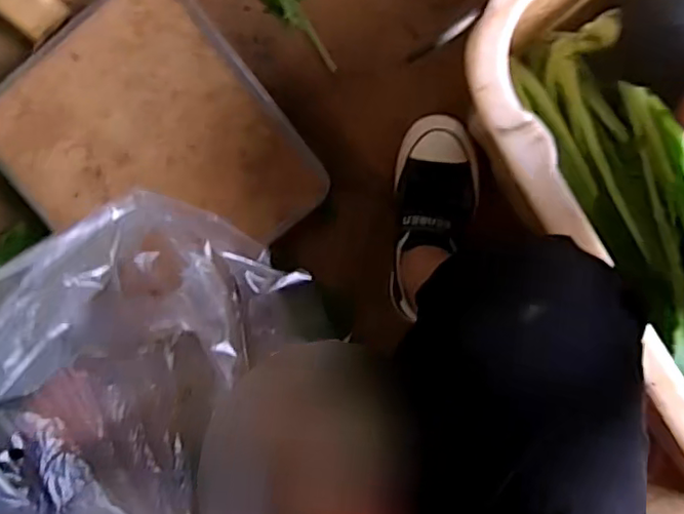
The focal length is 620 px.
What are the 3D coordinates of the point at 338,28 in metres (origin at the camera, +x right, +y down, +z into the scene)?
(-0.003, -0.283, 0.747)

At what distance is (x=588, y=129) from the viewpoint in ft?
1.734

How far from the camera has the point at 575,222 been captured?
0.412 metres

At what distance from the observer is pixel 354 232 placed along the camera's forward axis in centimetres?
79.3

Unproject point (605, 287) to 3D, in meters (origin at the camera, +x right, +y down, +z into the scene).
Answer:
(0.141, 0.016, 0.326)

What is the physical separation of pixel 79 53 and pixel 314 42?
0.277m

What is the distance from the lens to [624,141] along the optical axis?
52.4 centimetres

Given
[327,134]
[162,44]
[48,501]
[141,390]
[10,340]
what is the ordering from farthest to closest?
[327,134] → [162,44] → [141,390] → [48,501] → [10,340]

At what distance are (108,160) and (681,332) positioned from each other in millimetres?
611

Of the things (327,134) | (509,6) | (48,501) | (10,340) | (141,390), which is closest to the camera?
(10,340)

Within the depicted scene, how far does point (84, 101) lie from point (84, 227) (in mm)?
428

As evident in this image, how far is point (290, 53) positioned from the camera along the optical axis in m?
0.771

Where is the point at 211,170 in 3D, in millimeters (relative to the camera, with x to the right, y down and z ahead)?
(-153, -104, 728)

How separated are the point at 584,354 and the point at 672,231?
0.789ft

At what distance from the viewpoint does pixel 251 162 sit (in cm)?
69.8

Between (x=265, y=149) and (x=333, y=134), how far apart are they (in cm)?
12.0

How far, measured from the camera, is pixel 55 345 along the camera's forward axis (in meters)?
0.485

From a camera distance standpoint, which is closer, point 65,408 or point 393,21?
point 65,408

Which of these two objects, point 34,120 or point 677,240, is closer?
point 677,240

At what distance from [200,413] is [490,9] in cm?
40.1

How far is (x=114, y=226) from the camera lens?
0.372m

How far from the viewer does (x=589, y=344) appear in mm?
309

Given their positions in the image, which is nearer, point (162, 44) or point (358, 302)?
point (162, 44)
